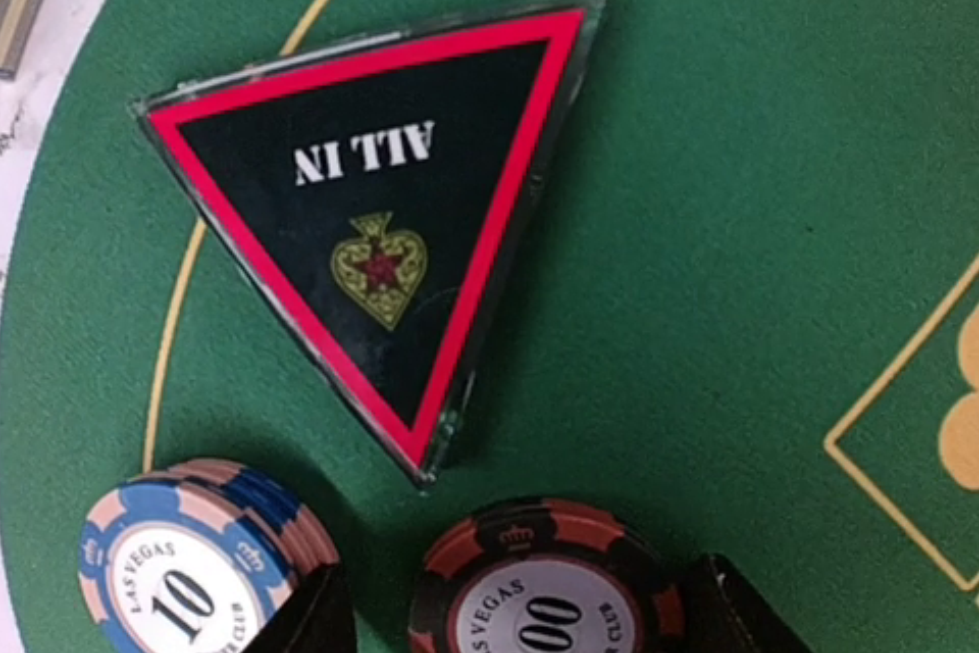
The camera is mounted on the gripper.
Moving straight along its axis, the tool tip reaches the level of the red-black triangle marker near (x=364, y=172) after 20 millimetres.
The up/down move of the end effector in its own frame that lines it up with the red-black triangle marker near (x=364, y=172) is 58 millimetres up.
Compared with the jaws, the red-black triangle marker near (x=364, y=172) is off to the left.
